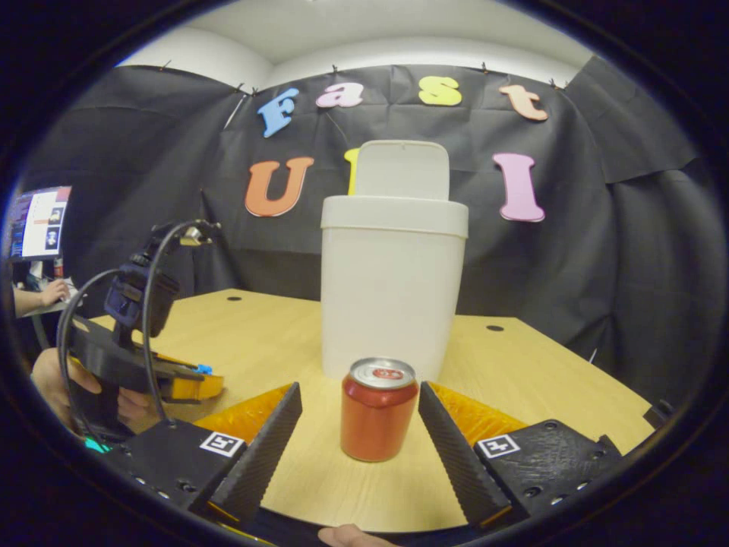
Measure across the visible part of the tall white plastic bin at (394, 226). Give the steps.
True size ~ 17.8 cm
Opposite edges: (322, 257), (462, 262)
Size in pixels = sqrt((462 - 322)**2 + (262 - 257)**2) = 140 px
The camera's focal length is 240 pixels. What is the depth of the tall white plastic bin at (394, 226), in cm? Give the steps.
Depth = focal length * true size / size in pixels = 240 * 17.8 / 140 = 30.5 cm
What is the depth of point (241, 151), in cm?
90.1
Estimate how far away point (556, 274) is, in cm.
64.3
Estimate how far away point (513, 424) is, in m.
0.078
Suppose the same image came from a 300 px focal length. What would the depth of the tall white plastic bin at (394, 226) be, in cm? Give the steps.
Depth = focal length * true size / size in pixels = 300 * 17.8 / 140 = 38.1 cm
